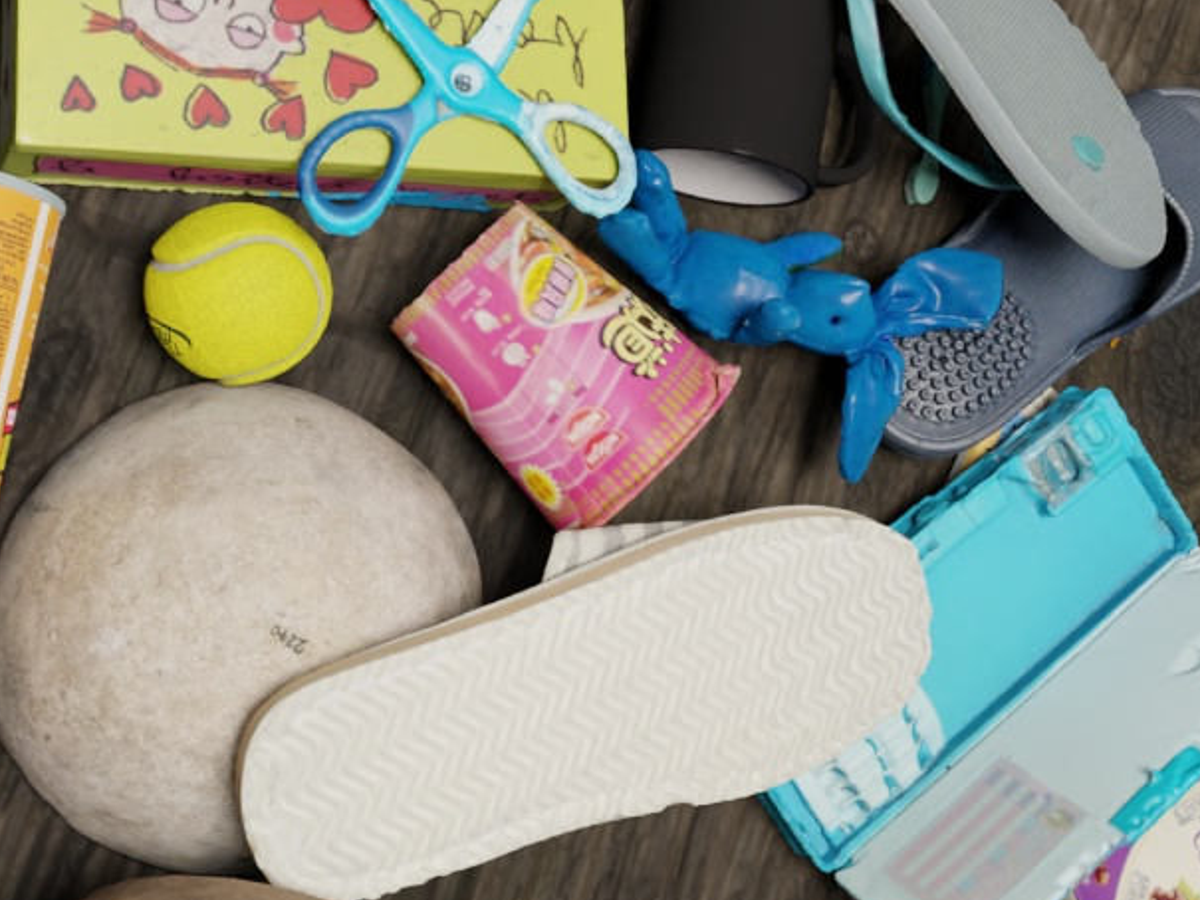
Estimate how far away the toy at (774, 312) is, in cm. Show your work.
Endpoints: (638, 151), (905, 369)
True span ≈ 14.2 cm
Span in pixels = √((905 - 638)² + (369 - 151)²) = 345 px
Focal length ≈ 1820 px
Depth = focal length · true span / span in pixels = 1820 · 14.2 / 345 = 74.9 cm
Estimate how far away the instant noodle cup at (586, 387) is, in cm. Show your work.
Endpoints: (461, 252), (666, 467)
True span ≈ 11.5 cm
Span in pixels = √((666 - 461)² + (467 - 252)²) = 297 px
Depth = focal length · true span / span in pixels = 1820 · 11.5 / 297 = 70.5 cm
